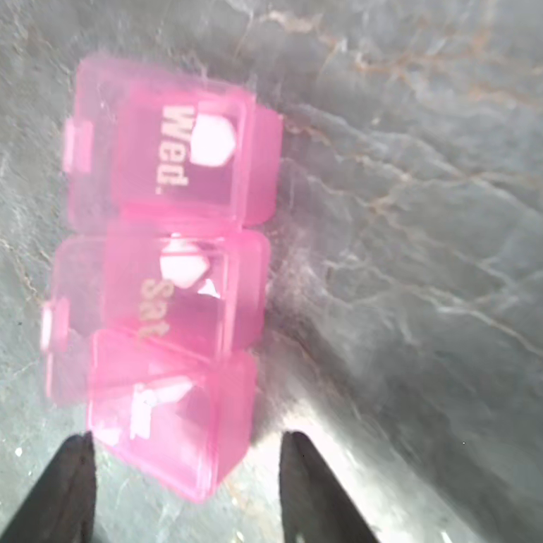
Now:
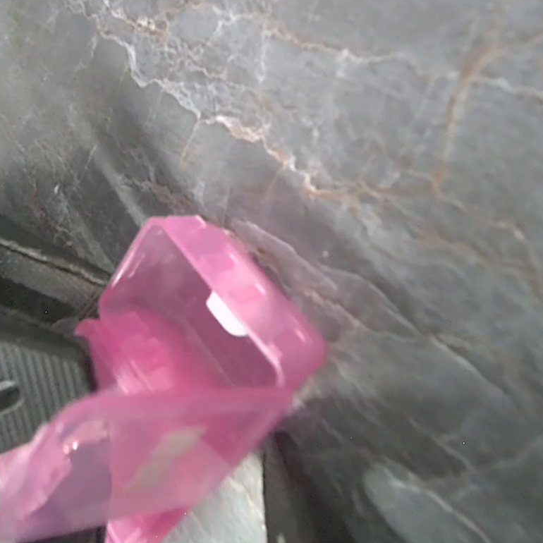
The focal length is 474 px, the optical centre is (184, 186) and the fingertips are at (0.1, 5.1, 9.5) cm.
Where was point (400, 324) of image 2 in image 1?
[445, 171]
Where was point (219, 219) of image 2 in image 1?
[272, 106]
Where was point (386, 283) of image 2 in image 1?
[433, 137]
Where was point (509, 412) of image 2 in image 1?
out of view
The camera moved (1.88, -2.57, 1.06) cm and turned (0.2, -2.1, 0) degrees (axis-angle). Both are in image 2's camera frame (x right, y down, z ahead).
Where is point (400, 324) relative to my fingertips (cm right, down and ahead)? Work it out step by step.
Same point in image 1: (445, 171)
Lens distortion: small
Without the rotation = (445, 171) rotated by (-0.2, 2.1, 0) degrees = (468, 172)
Shift in y = 172 − 324 = -152 px
Pixels from centre = 172 − 186 = -14 px
Depth = (focal length × move down − pixels from centre × move ahead) / shift = (474 × (-2.57) − (-14) × 1.06) / (-152) = (-1218.18 − (-14.84)) / (-152) = -1203.34 / (-152) = 7.9 cm
Right of the camera = (x − centre x) × depth / focal length = (400 − 184) × 7.9 / 474 = 3.6 cm
Down from the camera = (y − centre y) × depth / focal length = (324 − 186) × 7.9 / 474 = 2.3 cm
From the fingertips = (right, down, depth) − fingertips = (3.6, 2.3, 7.9) − (0.1, 5.1, 9.5) = (3.5, -2.8, -1.6) cm
Between the fingers? no
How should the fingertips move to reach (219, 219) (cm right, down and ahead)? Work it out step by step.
Same point in image 1: (272, 106)
Lens distortion: small
Without the rotation = (272, 106) rotated by (-0.2, 2.1, 0) degrees = (290, 107)
Shift in y = 107 − 219 = -112 px
Pixels from centre = 107 − 186 = -79 px
Depth = (focal length × move down − pixels from centre × move ahead) / shift = (474 × (-2.57) − (-79) × 1.06) / (-112) = (-1218.18 − (-83.74)) / (-112) = -1134.44 / (-112) = 10.1 cm
Right of the camera = (x − centre x) × depth / focal length = (219 − 184) × 10.1 / 474 = 0.7 cm
Down from the camera = (y − centre y) × depth / focal length = (219 − 186) × 10.1 / 474 = 0.7 cm
From the fingertips = (right, down, depth) − fingertips = (0.7, 0.7, 10.1) − (0.1, 5.1, 9.5) = (0.6, -4.4, 0.6) cm
Between the fingers? no
